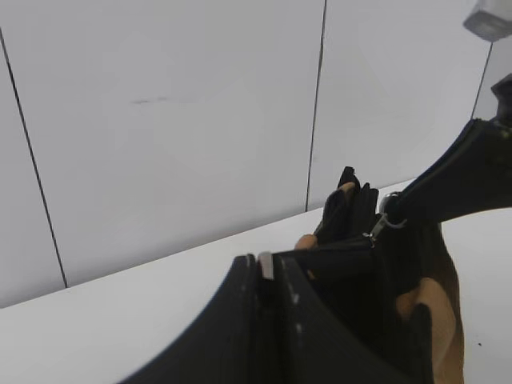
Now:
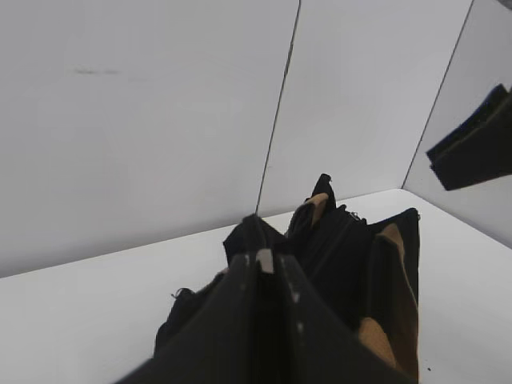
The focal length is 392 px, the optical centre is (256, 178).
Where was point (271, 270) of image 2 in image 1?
on the gripper
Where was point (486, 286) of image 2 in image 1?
out of view
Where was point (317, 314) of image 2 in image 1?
on the gripper
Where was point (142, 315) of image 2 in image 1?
hidden
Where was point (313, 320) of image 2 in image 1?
on the gripper
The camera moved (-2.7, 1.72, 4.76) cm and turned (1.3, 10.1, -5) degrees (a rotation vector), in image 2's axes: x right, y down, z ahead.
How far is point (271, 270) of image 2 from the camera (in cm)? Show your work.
In image 1: it moves with the camera, so can't triangulate
Depth by eye ≈ 10.6 cm
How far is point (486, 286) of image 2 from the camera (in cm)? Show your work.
In image 1: out of view, so can't triangulate
Depth by eye ≈ 56.6 cm
